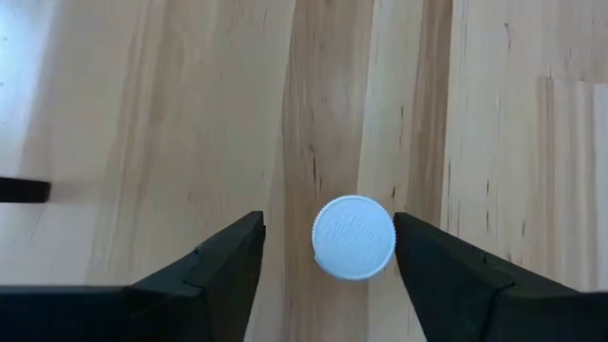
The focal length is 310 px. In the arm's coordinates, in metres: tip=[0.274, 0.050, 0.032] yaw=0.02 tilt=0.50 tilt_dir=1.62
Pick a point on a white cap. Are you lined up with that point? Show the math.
White cap: pixel (353, 228)
Spot straight below the gripper: (334, 227)
Offset right in the picture ≈ 0.005 m
Offset up in the picture ≈ 0.000 m
Picture right, in the arm's axes = (cos(yaw), sin(yaw)) = (cos(0.02), sin(0.02)) = (1.000, 0.020)
Picture up, in the arm's axes = (-sin(yaw), cos(yaw)) = (-0.020, 1.000)
Move = offset right * picture right + offset up * picture up = 0.005 * (1.000, 0.020) + 0.000 * (-0.020, 1.000) = (0.005, 0.000) m
Goal = tip + move = (0.274, 0.050) + (0.005, 0.000) = (0.279, 0.050) m
Distance to move = sqrt(0.005^2 + 0.000^2) = 0.005 m
Lined up (within 0.02 m)? 0.005 < 0.02, so yes
